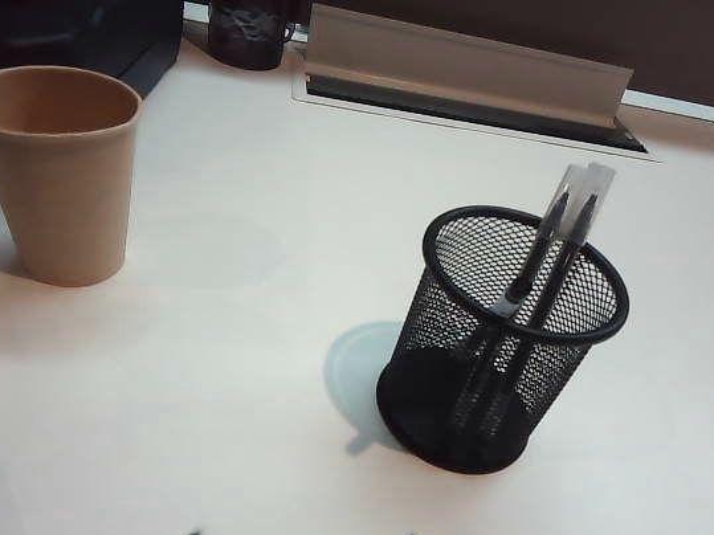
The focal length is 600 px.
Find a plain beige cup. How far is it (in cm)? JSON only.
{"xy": [60, 174], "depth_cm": 27.3}
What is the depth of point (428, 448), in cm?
28.7
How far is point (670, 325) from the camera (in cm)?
42.4
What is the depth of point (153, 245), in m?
0.36
